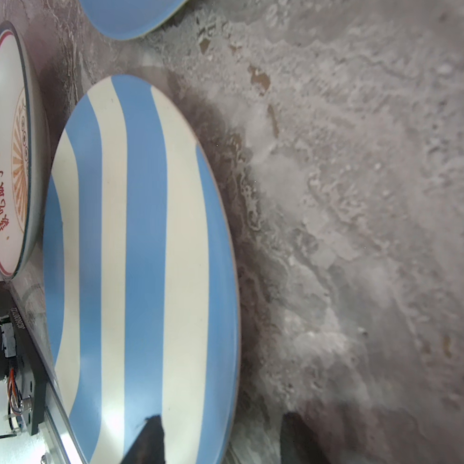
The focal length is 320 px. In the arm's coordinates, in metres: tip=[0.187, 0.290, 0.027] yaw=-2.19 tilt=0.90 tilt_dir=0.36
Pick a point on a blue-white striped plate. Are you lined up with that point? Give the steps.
Blue-white striped plate: at (140, 260)
Where the gripper would land if it went straight down: (236, 422)
Gap right in the image: about -0.066 m
Gap up in the image: about 0.045 m
Image right, in the arm's axes = (cos(yaw), sin(yaw)) = (cos(-2.19), sin(-2.19)) = (-0.580, -0.814)
Image up, in the arm's axes = (-sin(yaw), cos(yaw)) = (0.814, -0.580)
Move = gap right * image right + gap up * image up = -0.066 * (-0.580, -0.814) + 0.045 * (0.814, -0.580) = (0.075, 0.028) m
Target = tip + move = (0.187, 0.290) + (0.075, 0.028) = (0.262, 0.318) m
Distance to move = sqrt(0.075^2 + 0.028^2) = 0.080 m
Lined up (within 0.02 m)? 0.080 >= 0.02, so no
